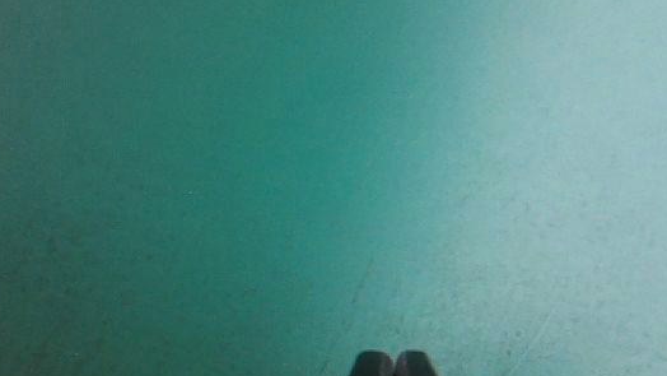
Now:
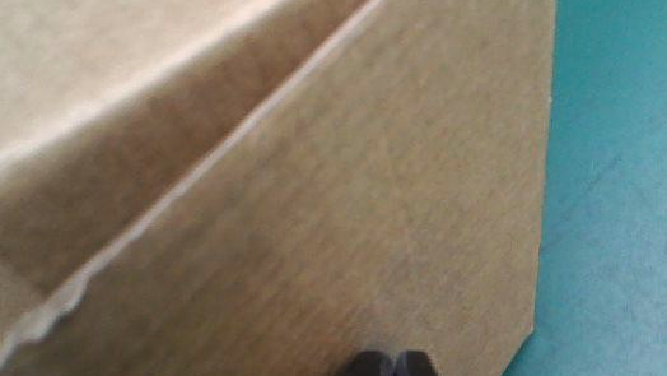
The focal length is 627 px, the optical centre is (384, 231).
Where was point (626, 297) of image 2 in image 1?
out of view
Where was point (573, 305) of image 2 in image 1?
out of view
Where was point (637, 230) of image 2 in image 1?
out of view
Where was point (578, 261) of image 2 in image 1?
out of view
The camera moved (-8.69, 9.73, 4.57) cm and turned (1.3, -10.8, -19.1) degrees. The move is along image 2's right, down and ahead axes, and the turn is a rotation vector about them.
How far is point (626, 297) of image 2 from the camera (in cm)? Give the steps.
In image 1: out of view, so can't triangulate
Estimated depth ≈ 24.8 cm
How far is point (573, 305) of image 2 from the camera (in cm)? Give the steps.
In image 1: out of view, so can't triangulate
Estimated depth ≈ 25.3 cm
